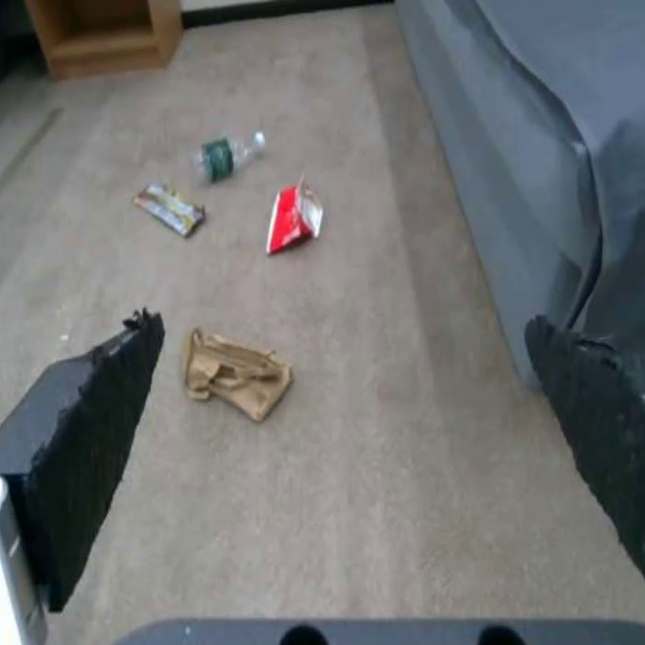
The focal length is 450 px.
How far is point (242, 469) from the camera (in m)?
0.58
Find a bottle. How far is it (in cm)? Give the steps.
Pixel: (222, 157)
Edge pixels: (197, 168), (265, 141)
Apparent span = sqrt((265 - 197)**2 + (168 - 141)**2) = 73 px
Actual span ~ 17.0 cm
Depth = focal length * actual span / apparent span = 450 * 17.0 / 73 = 104.8 cm
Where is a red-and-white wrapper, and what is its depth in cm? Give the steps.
Pixel: (298, 212)
Edge pixels: (269, 223), (320, 203)
Apparent span = sqrt((320 - 269)**2 + (223 - 203)**2) = 55 px
Actual span ~ 10.9 cm
Depth = focal length * actual span / apparent span = 450 * 10.9 / 55 = 89.2 cm
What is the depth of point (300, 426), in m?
0.61
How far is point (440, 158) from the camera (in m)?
1.00
